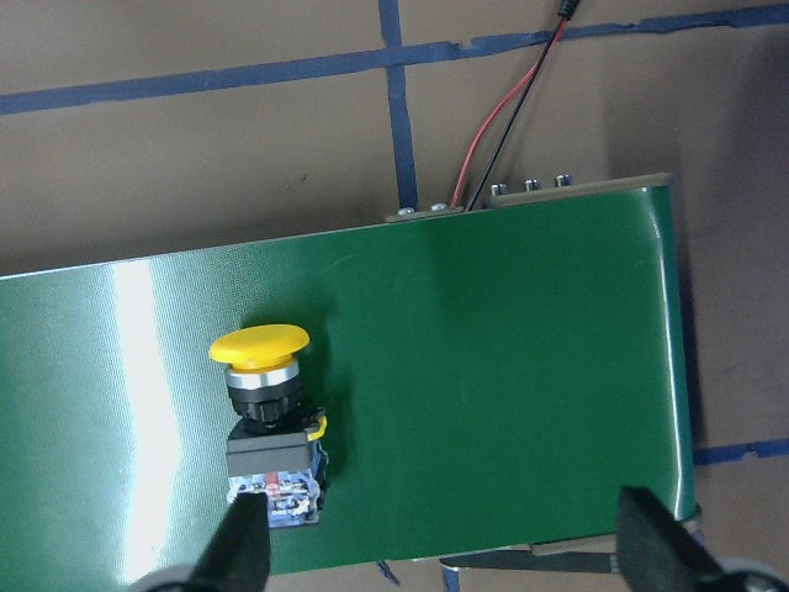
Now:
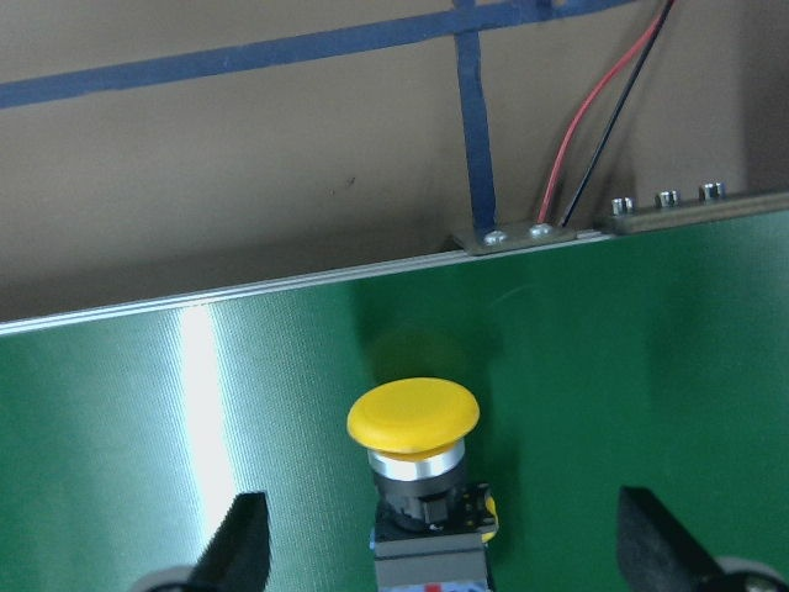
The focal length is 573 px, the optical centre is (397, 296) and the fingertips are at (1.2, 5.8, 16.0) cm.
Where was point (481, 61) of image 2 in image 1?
[406, 88]
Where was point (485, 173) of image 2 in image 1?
[409, 174]
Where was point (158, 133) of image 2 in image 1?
[148, 136]
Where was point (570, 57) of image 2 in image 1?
[474, 87]
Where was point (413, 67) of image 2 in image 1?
[353, 91]
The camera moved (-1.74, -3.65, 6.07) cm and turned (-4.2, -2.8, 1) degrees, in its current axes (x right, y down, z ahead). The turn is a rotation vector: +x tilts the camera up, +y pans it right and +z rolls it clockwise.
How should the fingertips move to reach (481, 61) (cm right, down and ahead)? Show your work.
Same point in image 1: (406, 88)
Lens distortion: small
Without the rotation = (406, 88) rotated by (4.2, 2.8, -1) degrees = (431, 38)
Shift in x = 431 - 481 = -50 px
Pixels from centre = 431 - 397 = 34 px
Depth = (focal length · move right - pixels from centre · move ahead) / shift = (573 · (-1.74) - 34 · 6.07) / (-50) = (-997.02 - 206.38) / (-50) = -1203.4 / (-50) = 24.1 cm
Right of the camera = (x - centre x) · depth / focal length = (481 - 397) · 24.1 / 573 = 3.5 cm
Down from the camera = (y - centre y) · depth / focal length = (61 - 296) · 24.1 / 573 = -9.9 cm
Offset = (right, down, depth) - fingertips = (3.5, -9.9, 24.1) - (1.2, 5.8, 16.0) = (2.3, -15.7, 8.1) cm
Would the fingertips close on that exact spot? no
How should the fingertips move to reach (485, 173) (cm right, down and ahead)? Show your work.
Same point in image 1: (409, 174)
Lens distortion: small
Without the rotation = (409, 174) rotated by (4.2, 2.8, -1) degrees = (435, 129)
Shift in x = 435 - 485 = -50 px
Pixels from centre = 435 - 397 = 38 px
Depth = (focal length · move right - pixels from centre · move ahead) / shift = (573 · (-1.74) - 38 · 6.07) / (-50) = (-997.02 - 230.66) / (-50) = -1227.68 / (-50) = 24.6 cm
Right of the camera = (x - centre x) · depth / focal length = (485 - 397) · 24.6 / 573 = 3.8 cm
Down from the camera = (y - centre y) · depth / focal length = (173 - 296) · 24.6 / 573 = -5.3 cm
Offset = (right, down, depth) - fingertips = (3.8, -5.3, 24.6) - (1.2, 5.8, 16.0) = (2.6, -11.1, 8.6) cm
Would the fingertips close on that exact spot? no
